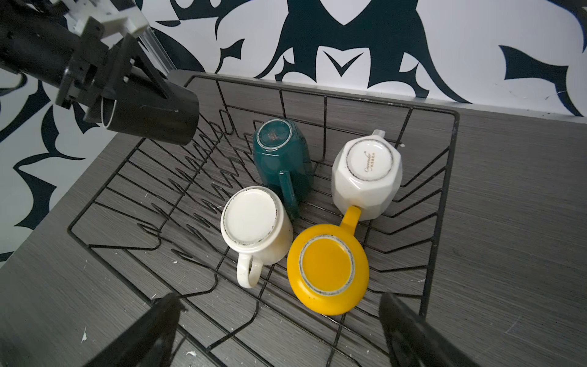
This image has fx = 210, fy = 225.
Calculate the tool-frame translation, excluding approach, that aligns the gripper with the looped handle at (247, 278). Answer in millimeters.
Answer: 36 millimetres to the left, 115 millimetres down
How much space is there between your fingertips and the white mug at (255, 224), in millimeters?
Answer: about 157 millimetres
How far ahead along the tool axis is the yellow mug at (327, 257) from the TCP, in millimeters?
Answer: about 84 millimetres
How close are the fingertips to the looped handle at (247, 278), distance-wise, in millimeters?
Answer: about 163 millimetres
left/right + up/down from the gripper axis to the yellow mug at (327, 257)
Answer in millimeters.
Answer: 47 millimetres to the right, 59 millimetres down
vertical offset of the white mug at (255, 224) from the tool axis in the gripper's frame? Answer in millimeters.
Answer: 64 millimetres down
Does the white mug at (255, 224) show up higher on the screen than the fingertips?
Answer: yes
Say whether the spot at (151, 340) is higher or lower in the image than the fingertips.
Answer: lower
